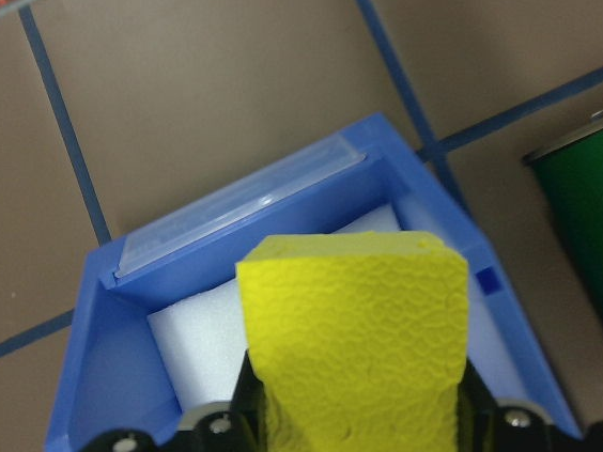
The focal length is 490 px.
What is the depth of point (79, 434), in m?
0.218
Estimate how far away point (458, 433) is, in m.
0.127
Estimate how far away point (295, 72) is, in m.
0.363
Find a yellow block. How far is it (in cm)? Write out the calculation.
Position in the image: (360, 333)
Endpoints: (246, 341), (467, 341)
Apparent size = 467 − 246 = 221 px
True size ≈ 5.6 cm
Distance = focal length × true size / apparent size = 490 × 5.6 / 221 = 12.4 cm
